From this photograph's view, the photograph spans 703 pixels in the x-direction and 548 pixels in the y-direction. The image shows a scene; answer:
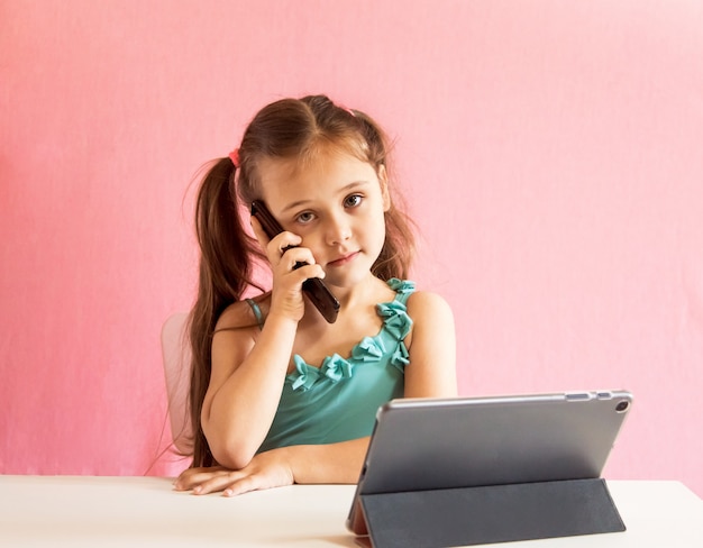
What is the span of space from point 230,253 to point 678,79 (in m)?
1.06

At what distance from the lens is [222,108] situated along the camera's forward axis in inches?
76.0

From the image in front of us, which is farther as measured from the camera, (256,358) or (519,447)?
(256,358)

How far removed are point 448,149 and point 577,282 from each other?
382 millimetres

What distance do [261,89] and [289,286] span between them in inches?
30.0

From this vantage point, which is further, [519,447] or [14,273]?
[14,273]

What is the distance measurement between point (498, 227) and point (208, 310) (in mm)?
745

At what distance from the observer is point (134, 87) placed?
1924 millimetres

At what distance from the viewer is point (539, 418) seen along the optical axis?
0.79 m

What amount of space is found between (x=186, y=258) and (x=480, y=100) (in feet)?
2.23

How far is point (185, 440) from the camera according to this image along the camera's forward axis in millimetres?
1514

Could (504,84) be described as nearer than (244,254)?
No

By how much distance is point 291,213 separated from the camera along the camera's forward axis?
1295 millimetres

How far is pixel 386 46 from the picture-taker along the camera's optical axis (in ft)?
6.40

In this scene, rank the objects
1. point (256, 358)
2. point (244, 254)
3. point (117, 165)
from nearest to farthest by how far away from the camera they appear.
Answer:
point (256, 358)
point (244, 254)
point (117, 165)

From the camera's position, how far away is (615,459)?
2008mm

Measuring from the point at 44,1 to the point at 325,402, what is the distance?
109cm

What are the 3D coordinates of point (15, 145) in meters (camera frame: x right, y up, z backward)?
(-0.68, 0.26, -1.92)

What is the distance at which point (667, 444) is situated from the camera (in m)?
1.99

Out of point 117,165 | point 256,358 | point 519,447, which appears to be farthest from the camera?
point 117,165

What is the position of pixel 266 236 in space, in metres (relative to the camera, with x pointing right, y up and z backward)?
(-0.12, 0.05, -1.35)

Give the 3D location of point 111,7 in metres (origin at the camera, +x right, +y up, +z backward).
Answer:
(-0.49, 0.54, -1.93)

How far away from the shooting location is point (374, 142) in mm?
1439
